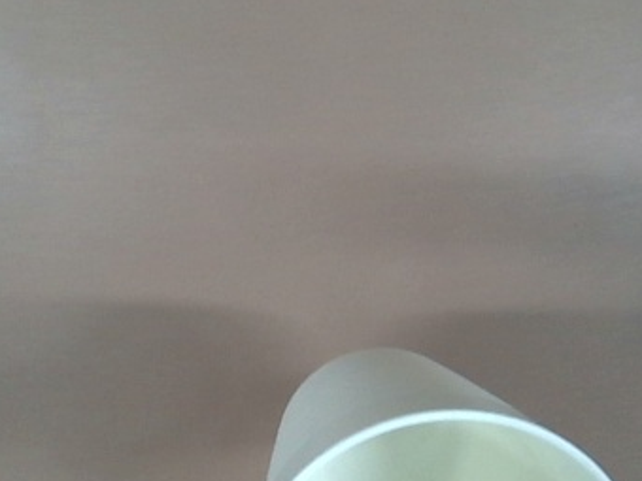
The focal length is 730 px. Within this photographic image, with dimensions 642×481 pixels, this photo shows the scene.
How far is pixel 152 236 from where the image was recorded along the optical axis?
0.917ft

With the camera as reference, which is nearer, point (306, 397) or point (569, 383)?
point (306, 397)

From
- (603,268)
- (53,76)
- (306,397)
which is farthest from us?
(603,268)

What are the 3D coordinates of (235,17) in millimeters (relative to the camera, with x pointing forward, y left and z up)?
(273, 32, 81)

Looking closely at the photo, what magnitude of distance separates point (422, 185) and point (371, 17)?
0.213 feet

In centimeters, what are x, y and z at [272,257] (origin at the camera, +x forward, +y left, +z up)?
(28.3, 1.9, -0.7)

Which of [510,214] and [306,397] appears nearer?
[306,397]

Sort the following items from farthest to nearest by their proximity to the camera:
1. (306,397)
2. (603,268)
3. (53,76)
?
(603,268)
(53,76)
(306,397)

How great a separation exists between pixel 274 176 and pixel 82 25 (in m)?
0.089

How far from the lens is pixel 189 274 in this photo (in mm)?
282

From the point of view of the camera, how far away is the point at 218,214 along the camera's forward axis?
0.919 feet

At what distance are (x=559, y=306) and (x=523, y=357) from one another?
0.082 feet

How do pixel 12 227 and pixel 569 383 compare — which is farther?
pixel 569 383

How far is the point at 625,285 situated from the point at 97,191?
211mm

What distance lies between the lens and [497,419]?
0.145 meters

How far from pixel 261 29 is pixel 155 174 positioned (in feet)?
0.218

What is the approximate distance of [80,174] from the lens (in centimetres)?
27.5

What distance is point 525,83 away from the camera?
28.3cm

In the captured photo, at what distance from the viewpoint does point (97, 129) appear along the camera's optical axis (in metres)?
0.274

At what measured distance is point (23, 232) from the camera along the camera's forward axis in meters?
0.276

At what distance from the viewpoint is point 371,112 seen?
280mm

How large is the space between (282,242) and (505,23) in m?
0.117

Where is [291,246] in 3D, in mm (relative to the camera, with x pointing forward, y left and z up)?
(284, 11, -3)
